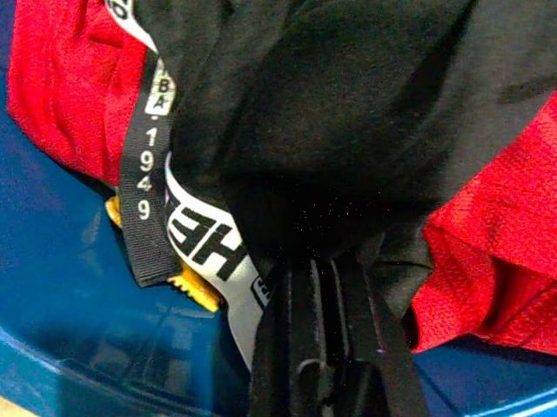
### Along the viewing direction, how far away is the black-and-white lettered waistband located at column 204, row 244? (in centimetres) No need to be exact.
Approximately 12cm.

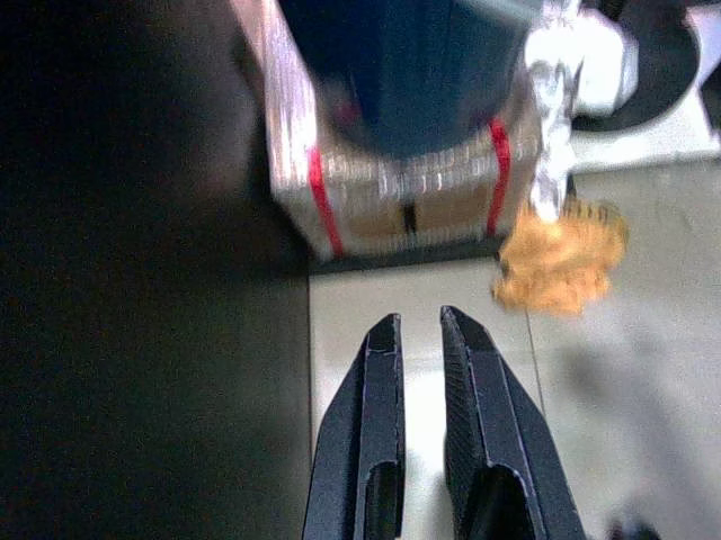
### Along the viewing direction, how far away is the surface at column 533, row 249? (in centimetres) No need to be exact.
Approximately 71cm.

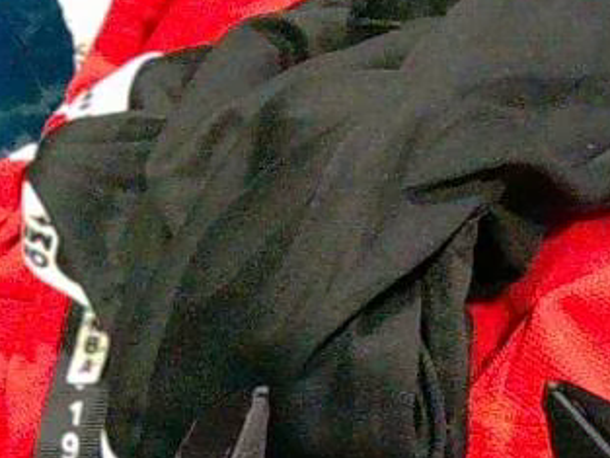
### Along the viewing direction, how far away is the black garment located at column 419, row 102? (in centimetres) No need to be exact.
Approximately 16cm.

